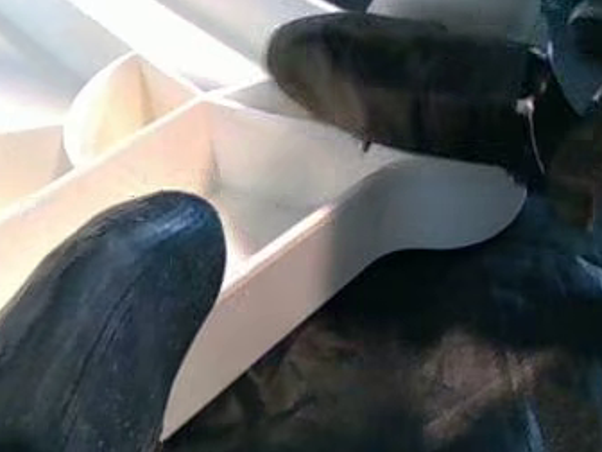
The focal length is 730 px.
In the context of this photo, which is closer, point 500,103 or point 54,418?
point 54,418

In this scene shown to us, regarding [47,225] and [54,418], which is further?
[47,225]

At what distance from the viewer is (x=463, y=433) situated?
0.523 ft

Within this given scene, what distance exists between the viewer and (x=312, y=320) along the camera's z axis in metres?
0.181

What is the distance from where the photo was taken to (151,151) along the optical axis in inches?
6.55

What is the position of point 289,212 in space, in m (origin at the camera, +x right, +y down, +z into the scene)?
(-0.003, -0.004, 0.183)

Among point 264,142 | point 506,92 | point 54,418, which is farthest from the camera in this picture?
point 264,142

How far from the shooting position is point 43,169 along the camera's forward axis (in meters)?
0.179

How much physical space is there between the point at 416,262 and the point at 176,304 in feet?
0.367

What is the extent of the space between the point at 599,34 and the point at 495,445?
0.090 m

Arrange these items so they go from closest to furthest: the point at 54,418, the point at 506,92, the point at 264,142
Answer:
the point at 54,418 < the point at 506,92 < the point at 264,142

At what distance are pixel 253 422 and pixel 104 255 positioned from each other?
97 millimetres

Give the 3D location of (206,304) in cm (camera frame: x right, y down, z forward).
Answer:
(-1.2, 1.0, 9.7)

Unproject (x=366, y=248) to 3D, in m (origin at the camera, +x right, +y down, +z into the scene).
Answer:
(0.016, 0.005, 0.175)

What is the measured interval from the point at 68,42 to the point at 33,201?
8.4 cm

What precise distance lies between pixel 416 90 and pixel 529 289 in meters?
0.067

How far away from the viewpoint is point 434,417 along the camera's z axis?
16.2cm

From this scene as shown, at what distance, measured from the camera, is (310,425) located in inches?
6.46

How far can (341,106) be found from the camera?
0.514 ft

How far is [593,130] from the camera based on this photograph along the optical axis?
0.357 feet

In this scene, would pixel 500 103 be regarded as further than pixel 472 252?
No

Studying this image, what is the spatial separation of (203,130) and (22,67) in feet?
0.278

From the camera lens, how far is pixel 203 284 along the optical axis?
9.5cm
